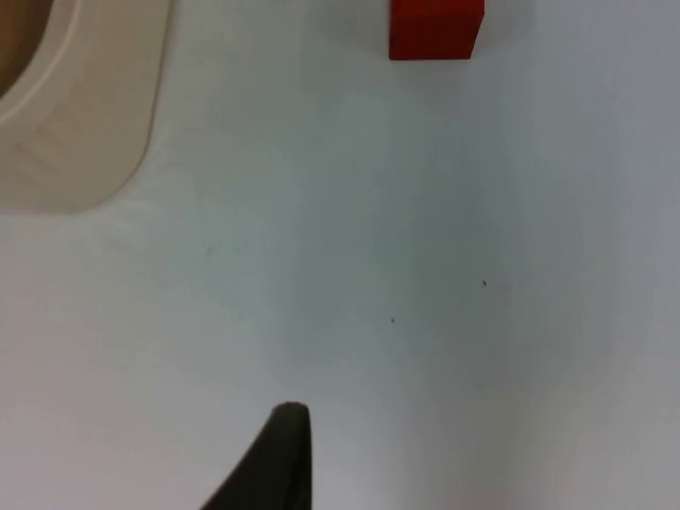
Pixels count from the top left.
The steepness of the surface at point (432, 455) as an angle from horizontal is 0°.
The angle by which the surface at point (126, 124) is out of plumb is 6°.
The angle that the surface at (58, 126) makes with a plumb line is 9°.
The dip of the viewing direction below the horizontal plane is 77°.
